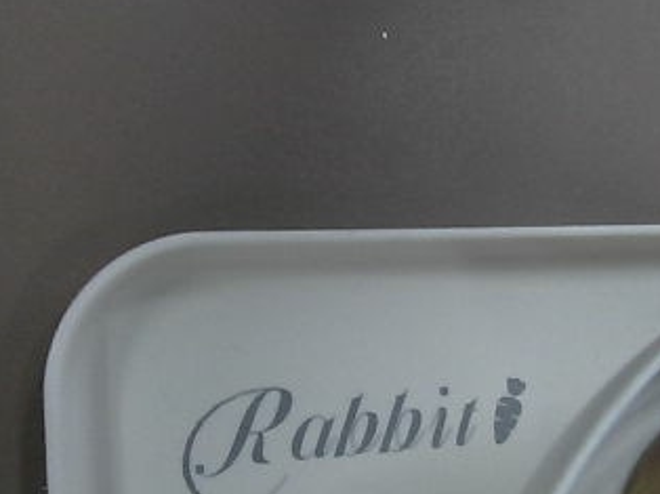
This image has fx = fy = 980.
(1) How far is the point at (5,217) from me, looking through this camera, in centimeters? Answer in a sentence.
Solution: Seen from the camera, the point at (5,217) lies at a depth of 22.0 cm.
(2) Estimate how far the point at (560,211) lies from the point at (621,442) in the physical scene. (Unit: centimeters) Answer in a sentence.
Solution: The Euclidean distance from the point at (621,442) to the point at (560,211) measures 8.6 cm.
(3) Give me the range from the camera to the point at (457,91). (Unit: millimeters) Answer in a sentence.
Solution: Relative to the camera, the point at (457,91) sits at a depth of 256 mm.
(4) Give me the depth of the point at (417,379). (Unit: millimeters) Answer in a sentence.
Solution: In camera coordinates, the point at (417,379) has a depth of 241 mm.
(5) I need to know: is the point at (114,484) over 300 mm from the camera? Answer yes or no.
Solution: no
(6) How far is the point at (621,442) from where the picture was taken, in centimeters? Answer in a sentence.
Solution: The point at (621,442) has a depth from the camera of 18.9 cm.
